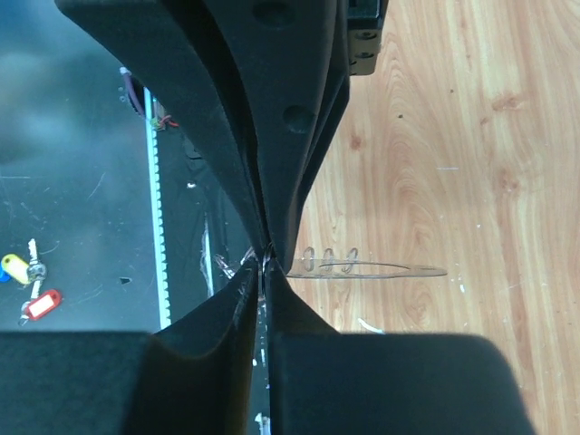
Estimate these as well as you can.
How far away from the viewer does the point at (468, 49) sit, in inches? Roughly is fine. That's 17in.
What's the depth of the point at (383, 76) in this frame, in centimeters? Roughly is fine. Maybe 45cm.
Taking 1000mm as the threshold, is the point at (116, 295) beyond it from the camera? no
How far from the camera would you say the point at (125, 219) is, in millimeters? 469mm from the camera.
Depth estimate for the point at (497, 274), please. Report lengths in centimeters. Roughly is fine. It's roughly 42cm from the lens.
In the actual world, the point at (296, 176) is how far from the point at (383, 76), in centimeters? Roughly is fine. My estimate is 38cm.
